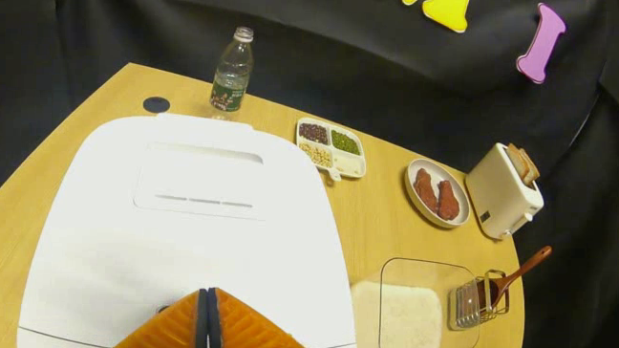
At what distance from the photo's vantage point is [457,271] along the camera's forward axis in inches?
14.62

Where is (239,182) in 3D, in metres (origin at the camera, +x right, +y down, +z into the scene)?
(-0.053, 0.007, 0.229)

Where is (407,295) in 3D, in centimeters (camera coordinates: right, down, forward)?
(15.4, 19.5, 39.8)

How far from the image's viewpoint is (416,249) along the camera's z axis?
0.510m

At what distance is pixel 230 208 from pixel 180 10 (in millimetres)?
613

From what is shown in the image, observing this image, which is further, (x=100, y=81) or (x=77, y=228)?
(x=100, y=81)

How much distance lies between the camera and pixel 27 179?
27.7 cm

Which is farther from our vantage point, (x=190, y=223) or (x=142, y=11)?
(x=142, y=11)

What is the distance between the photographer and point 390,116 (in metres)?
0.794

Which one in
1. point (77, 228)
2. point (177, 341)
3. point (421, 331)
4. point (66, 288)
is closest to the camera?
point (177, 341)

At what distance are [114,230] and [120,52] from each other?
0.691 m

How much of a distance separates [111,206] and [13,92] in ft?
2.209

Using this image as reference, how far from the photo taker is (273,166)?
0.256 metres

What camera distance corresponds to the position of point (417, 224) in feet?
1.837

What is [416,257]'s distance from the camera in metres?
0.499

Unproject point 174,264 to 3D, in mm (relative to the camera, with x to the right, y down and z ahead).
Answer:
(-78, 63, 163)

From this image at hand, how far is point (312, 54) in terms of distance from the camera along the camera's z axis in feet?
2.220

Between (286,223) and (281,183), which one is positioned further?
(281,183)

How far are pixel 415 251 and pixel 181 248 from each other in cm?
44.0

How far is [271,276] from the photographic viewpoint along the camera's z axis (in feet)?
0.603

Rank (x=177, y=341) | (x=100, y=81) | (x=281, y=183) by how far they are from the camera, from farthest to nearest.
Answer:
1. (x=100, y=81)
2. (x=281, y=183)
3. (x=177, y=341)

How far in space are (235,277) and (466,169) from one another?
875mm

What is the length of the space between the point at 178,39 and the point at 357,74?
447mm
